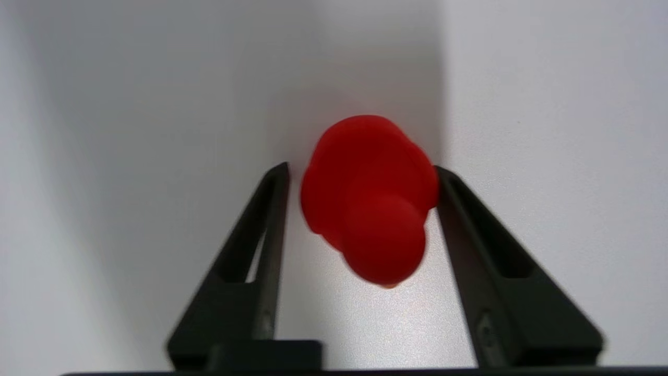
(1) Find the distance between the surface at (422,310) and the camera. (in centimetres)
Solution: 15.0 cm.
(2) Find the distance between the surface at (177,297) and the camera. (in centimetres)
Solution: 14.3 cm.
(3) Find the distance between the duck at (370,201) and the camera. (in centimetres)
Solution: 9.6 cm.
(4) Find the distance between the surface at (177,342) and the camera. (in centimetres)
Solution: 6.9 cm.
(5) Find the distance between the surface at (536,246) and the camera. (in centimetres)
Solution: 14.4 cm.
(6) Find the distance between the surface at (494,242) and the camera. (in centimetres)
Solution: 9.7 cm.
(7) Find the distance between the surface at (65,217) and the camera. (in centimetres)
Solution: 13.1 cm.
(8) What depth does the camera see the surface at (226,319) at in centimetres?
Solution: 7.3 cm.
